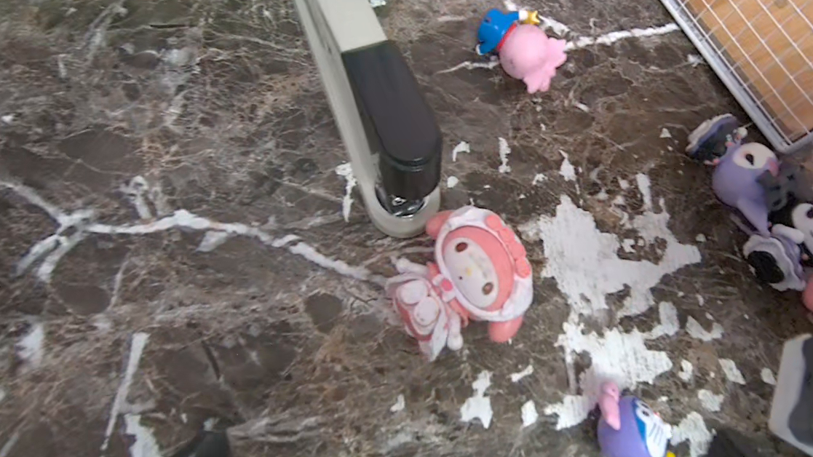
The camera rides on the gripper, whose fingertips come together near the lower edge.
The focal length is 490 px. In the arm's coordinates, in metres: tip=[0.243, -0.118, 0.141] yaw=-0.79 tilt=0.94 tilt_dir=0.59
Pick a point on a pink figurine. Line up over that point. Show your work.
Pink figurine: at (478, 281)
Where the gripper would land: (392, 440)
Error right in the image ≈ 0.027 m
Error up in the image ≈ 0.056 m
Image right, in the arm's axes = (cos(yaw), sin(yaw)) = (cos(-0.79), sin(-0.79)) = (0.704, -0.710)
Image up, in the arm's axes = (-sin(yaw), cos(yaw)) = (0.710, 0.704)
Move = error right × image right + error up × image up = 0.027 × (0.704, -0.710) + 0.056 × (0.710, 0.704) = (0.059, 0.020) m
New position = tip + move = (0.243, -0.118) + (0.059, 0.020) = (0.302, -0.098) m
Distance to move = √(0.059² + 0.020²) = 0.062 m
Lined up to begin with (within 0.02 m)? 0.062 ≥ 0.02, so no
